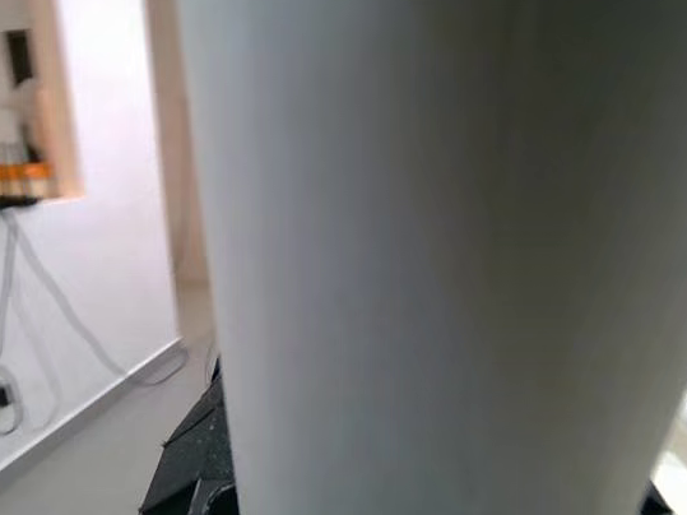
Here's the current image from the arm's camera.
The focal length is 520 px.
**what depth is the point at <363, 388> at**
5.1 cm

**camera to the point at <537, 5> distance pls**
3.9 cm

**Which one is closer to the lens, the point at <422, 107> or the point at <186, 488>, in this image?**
the point at <422, 107>

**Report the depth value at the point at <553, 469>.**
5.2 cm

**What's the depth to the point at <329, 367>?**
5.1 cm

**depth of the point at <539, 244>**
4.4 cm

